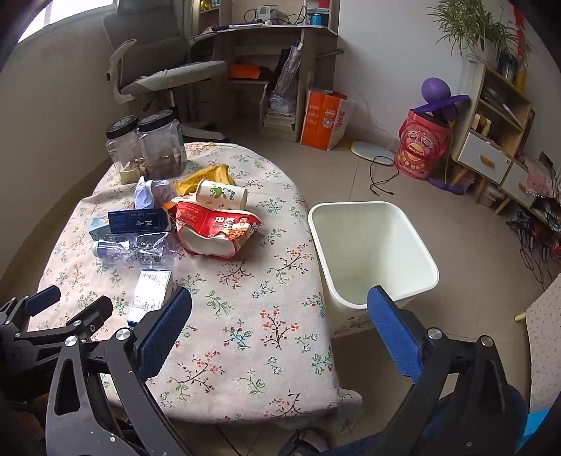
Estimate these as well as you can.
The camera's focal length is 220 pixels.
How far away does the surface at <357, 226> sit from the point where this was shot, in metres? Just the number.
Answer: 0.471
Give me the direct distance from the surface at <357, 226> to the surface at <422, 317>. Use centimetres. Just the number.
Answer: 37.5
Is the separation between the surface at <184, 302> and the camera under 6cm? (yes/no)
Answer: no
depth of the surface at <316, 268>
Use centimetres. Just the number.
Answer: 33.0
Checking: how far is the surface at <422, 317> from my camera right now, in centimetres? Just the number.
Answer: 51.2
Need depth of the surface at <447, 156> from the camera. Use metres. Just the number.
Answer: 0.937
